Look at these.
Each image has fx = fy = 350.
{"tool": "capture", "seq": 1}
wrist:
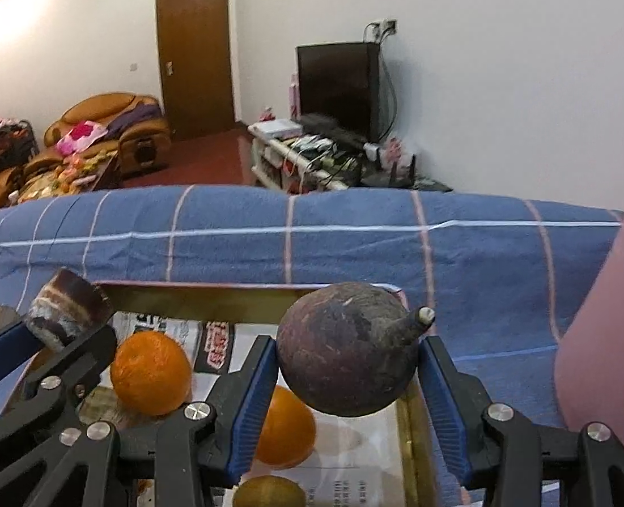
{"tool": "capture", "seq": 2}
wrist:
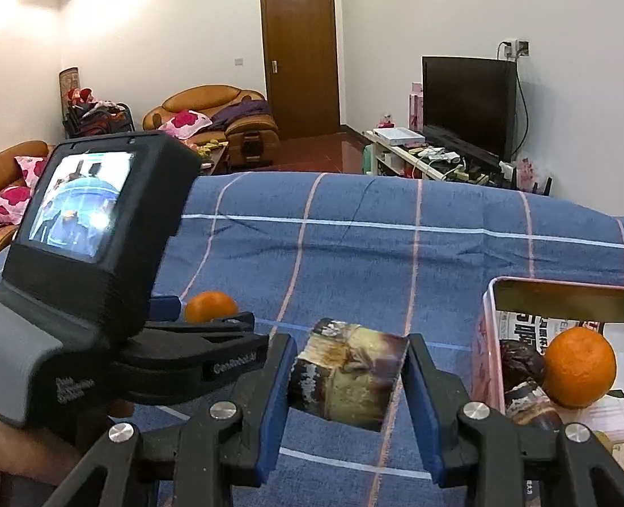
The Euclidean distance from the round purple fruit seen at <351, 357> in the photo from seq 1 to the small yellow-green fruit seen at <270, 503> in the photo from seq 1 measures 7 cm.
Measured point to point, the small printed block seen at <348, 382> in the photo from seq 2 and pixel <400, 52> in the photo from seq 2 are 285 cm apart.
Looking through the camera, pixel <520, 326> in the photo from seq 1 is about 20 cm away.
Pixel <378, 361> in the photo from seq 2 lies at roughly 9 cm from the camera.
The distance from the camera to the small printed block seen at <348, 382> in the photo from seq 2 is 9 cm.
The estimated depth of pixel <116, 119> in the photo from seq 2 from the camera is 325 cm.
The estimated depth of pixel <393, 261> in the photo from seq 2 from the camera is 25 cm.
